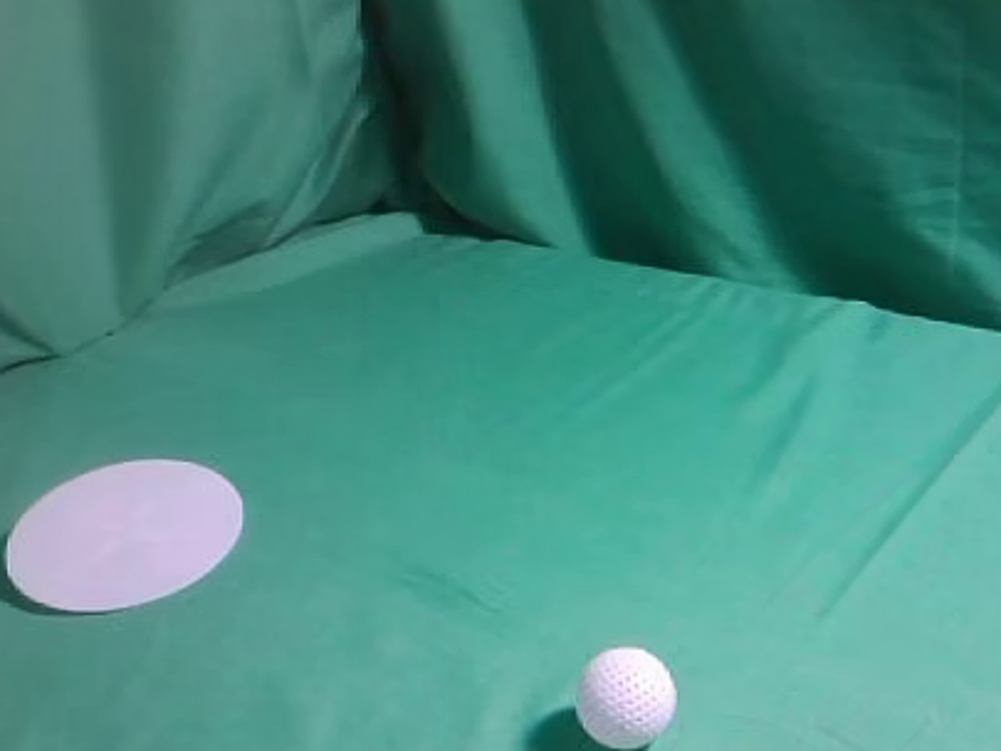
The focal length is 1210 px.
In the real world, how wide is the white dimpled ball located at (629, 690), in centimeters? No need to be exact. ~4 cm
